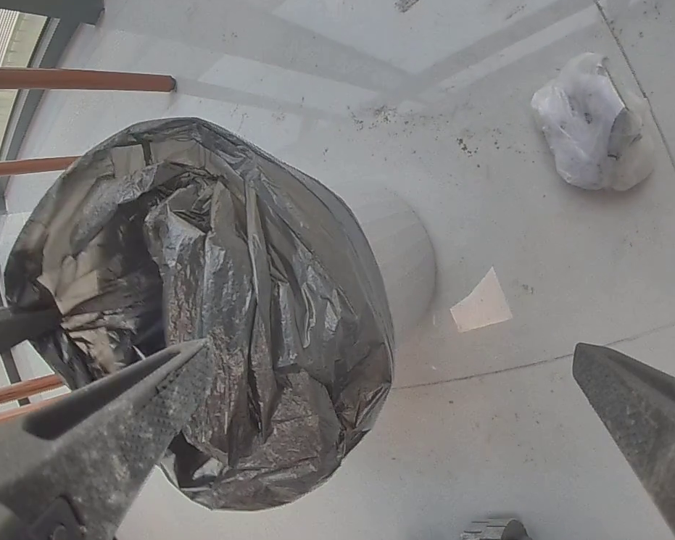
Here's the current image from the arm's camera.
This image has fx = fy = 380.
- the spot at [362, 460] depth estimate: 53.3 centimetres
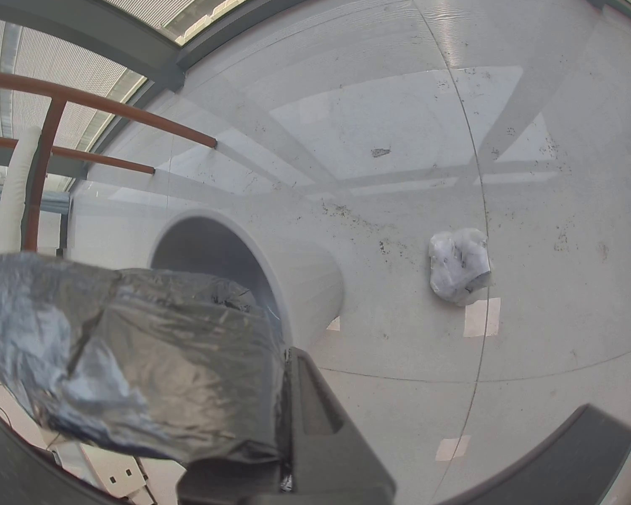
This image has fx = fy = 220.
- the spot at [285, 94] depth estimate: 42.1 centimetres
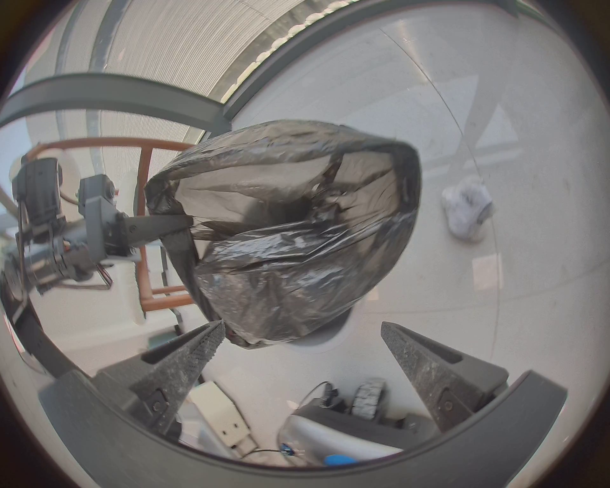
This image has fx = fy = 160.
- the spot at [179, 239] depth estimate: 15.8 centimetres
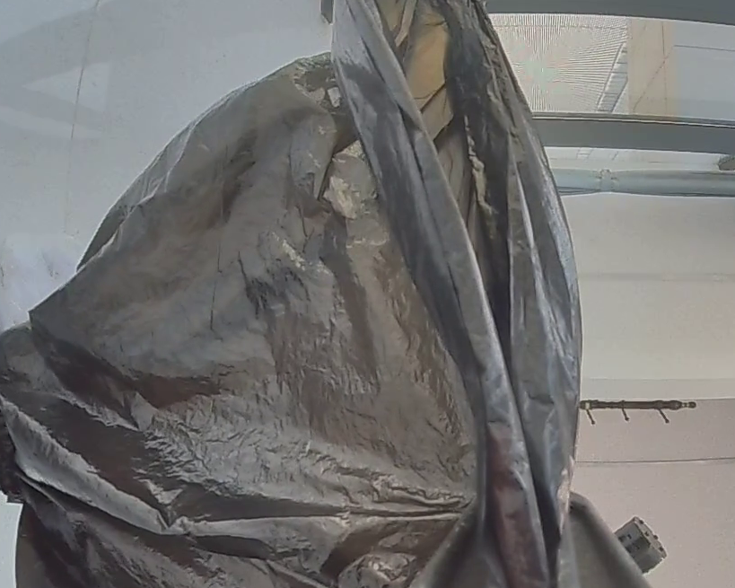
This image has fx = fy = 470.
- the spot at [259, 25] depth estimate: 90.0 centimetres
